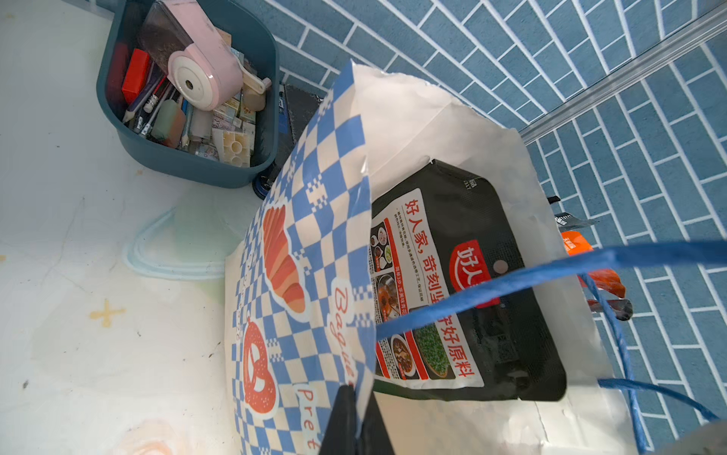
Give me the range from the camera to the black packet at (448, 275).
Answer: approximately 19.6 cm
Quick sanity check: the dark teal bin at (188, 162) more than 50 cm out from the camera?
Answer: no
Could you tell me how far apart the dark teal bin at (188, 162) and the spot at pixel (247, 166) really are?
Answer: approximately 6.5 cm
